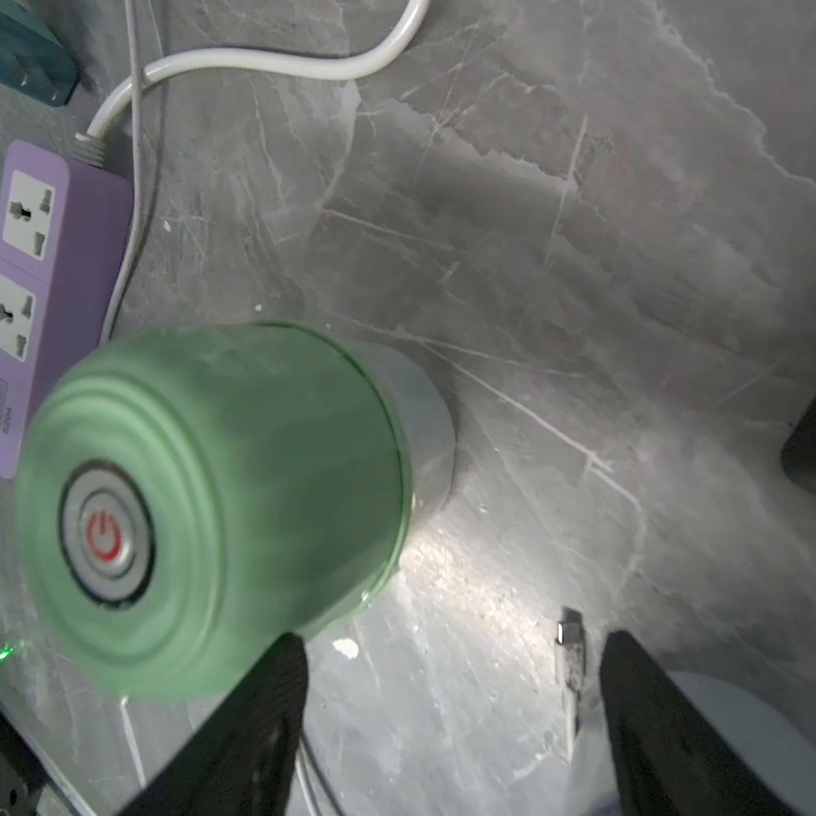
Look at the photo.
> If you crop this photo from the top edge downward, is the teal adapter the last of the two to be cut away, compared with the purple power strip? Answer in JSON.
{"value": "no"}
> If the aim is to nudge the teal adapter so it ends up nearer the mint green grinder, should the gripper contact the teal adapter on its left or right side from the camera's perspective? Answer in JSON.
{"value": "left"}
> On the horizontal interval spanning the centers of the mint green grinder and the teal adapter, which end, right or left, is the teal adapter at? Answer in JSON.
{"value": "left"}
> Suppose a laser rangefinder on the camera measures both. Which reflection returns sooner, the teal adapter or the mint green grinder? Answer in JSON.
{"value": "the mint green grinder"}
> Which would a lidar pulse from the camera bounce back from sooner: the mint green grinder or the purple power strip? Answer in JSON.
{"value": "the mint green grinder"}
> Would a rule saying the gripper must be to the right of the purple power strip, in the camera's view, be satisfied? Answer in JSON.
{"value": "yes"}
